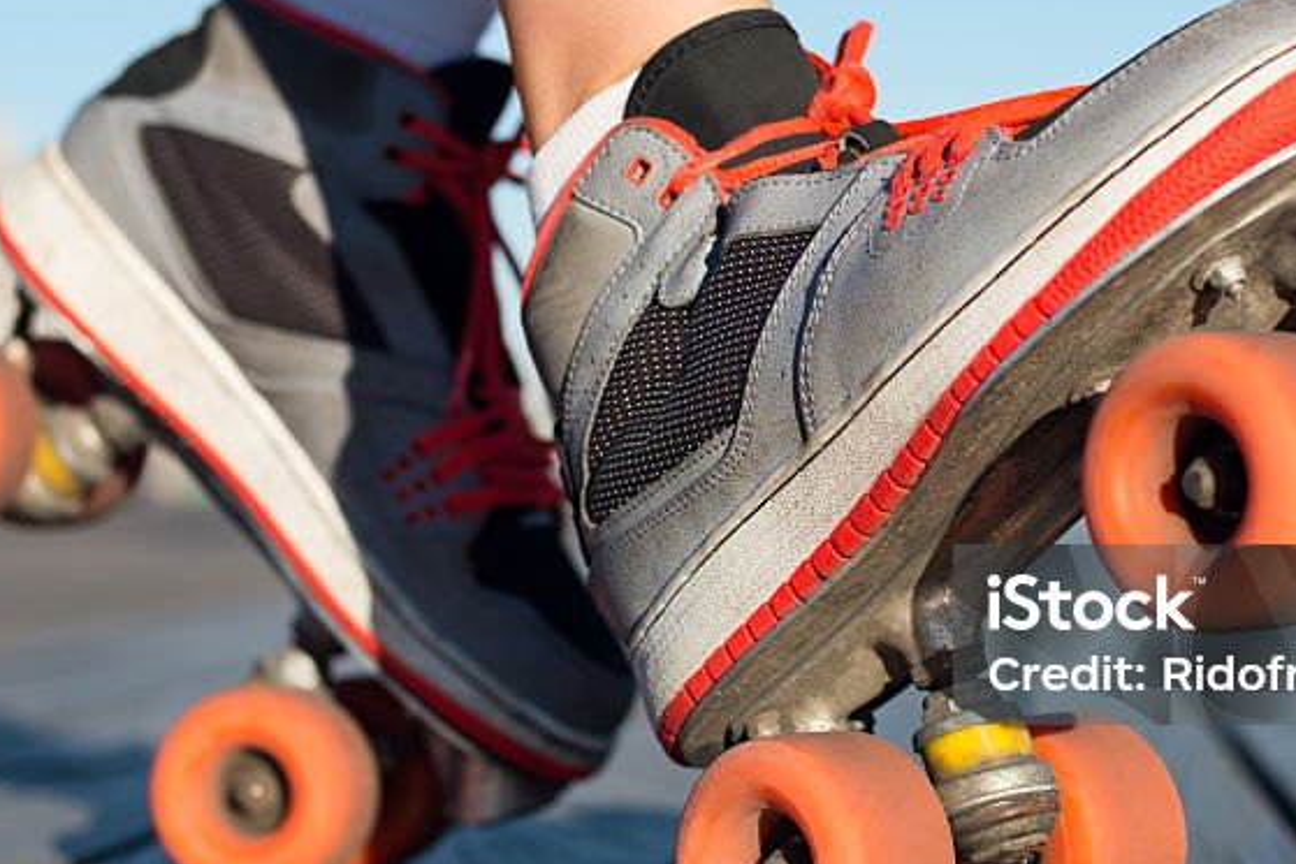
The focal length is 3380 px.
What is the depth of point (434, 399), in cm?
95.3
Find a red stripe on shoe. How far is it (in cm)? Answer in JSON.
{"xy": [1111, 246], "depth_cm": 69.3}
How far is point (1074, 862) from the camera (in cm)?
74.8
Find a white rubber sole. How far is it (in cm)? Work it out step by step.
Pixel: (242, 452)
Opposite edges: (10, 181), (550, 779)
Size in pixels = sqrt((550 - 10)**2 + (779 - 181)**2) = 806 px
Physical size ~ 22.5 cm
Distance from the camera = focal length * physical size / size in pixels = 3380 * 22.5 / 806 = 94.4 cm
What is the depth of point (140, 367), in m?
0.953
